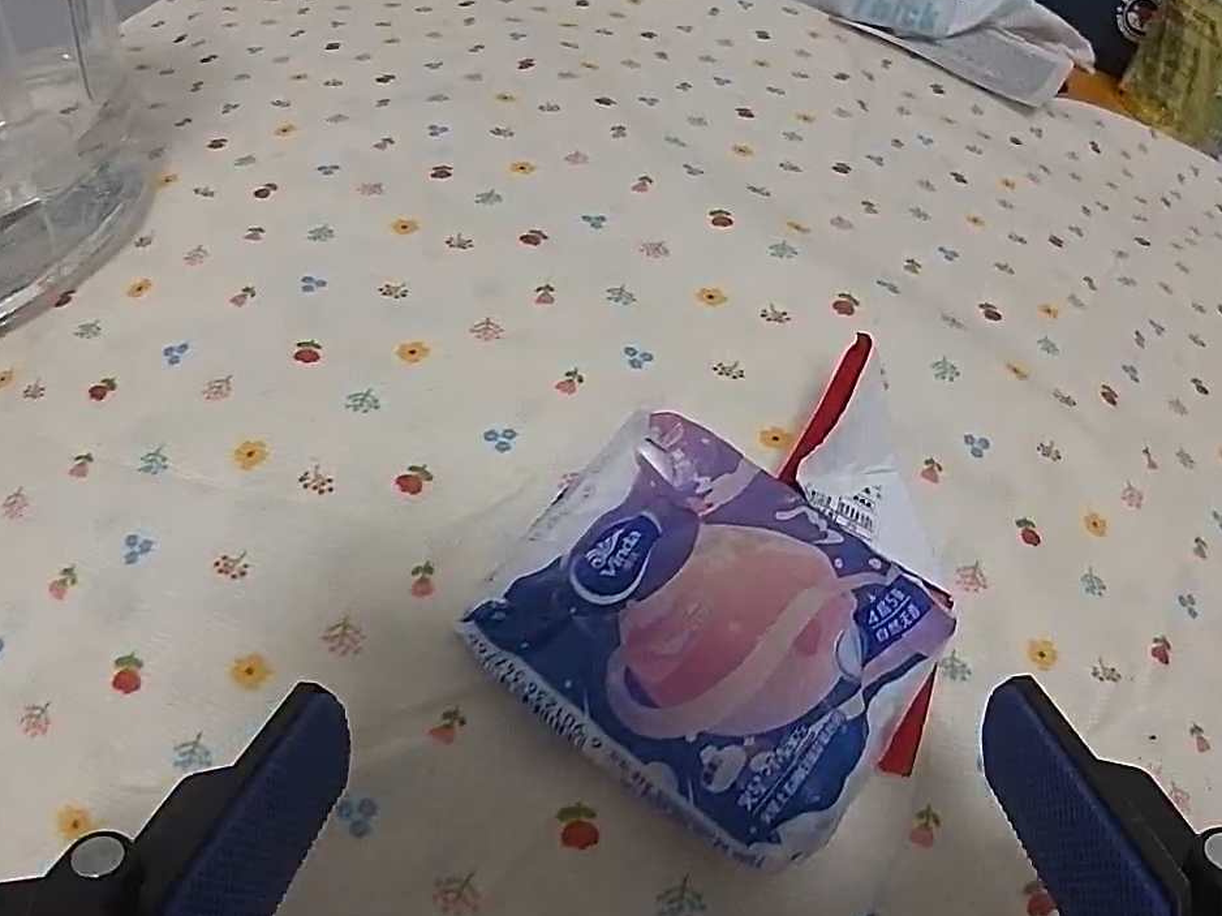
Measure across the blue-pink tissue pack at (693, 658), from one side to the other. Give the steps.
Physical size ≈ 5.6 cm
Edge pixels: (613, 770), (807, 502)
Size in pixels = √((807 - 613)² + (770 - 502)²) = 331 px
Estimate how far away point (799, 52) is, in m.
0.335
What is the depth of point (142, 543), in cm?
14.0
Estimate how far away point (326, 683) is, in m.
0.131
